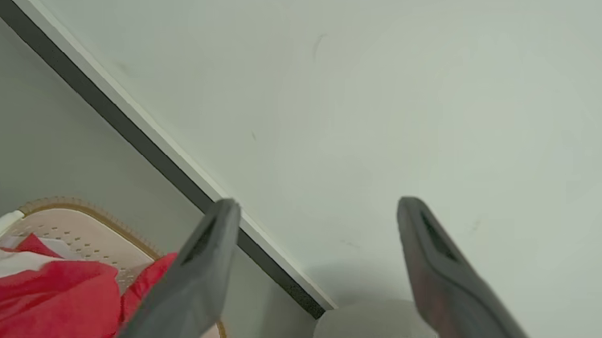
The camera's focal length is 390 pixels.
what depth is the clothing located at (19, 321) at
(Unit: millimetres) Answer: About 328 mm.
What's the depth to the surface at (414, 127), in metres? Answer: Roughly 0.600 m from the viewpoint.
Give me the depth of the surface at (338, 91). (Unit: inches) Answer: It's roughly 22.9 in from the lens.
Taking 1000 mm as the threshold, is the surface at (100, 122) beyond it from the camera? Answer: no
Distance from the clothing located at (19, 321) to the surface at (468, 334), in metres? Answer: That's roughly 0.388 m.
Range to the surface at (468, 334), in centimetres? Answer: 6.6 cm or so.
